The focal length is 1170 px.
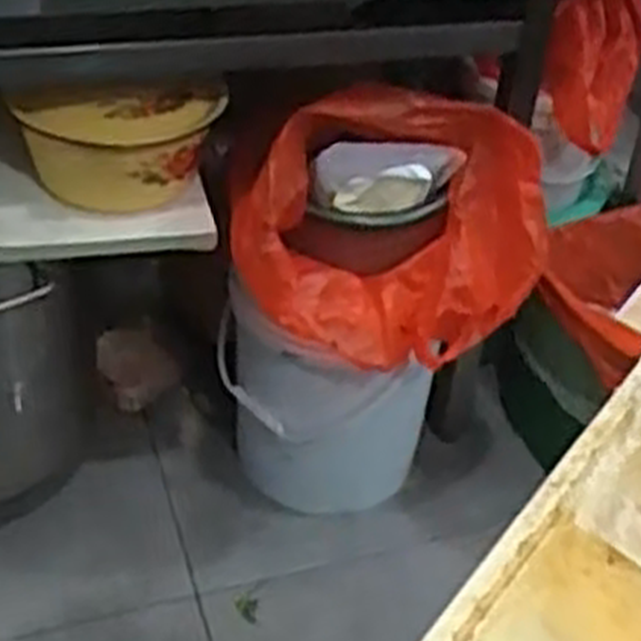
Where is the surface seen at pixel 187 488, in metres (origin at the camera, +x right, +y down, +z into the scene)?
(-0.187, 0.236, 1.672)

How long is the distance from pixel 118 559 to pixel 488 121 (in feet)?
2.560

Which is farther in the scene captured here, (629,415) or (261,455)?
(261,455)

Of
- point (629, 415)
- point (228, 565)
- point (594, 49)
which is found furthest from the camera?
point (228, 565)

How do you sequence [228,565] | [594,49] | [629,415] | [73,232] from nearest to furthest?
[629,415]
[73,232]
[594,49]
[228,565]

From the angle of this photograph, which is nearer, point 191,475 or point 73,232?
point 73,232

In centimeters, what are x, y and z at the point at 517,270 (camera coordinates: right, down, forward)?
(23.0, -5.8, 134.8)

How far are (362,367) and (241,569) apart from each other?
36.6 cm

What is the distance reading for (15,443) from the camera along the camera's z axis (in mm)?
1505

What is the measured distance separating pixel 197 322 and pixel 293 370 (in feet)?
1.003

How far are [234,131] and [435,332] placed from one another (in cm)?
33.5

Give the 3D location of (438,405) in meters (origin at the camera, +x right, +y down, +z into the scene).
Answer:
(0.149, 0.106, 1.464)

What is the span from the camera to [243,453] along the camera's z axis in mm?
1628

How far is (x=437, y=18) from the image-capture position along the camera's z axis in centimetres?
120.0

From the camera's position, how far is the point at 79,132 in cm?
128.4

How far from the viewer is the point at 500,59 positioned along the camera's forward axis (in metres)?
1.317

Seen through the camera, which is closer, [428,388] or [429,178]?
[429,178]

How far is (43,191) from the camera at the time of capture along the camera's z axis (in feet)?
4.493

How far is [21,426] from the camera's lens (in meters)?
1.482

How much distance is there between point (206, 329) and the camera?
5.887ft

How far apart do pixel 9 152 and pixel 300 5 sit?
434mm

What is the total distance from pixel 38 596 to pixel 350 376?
49.0cm

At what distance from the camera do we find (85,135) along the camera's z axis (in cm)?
127.5
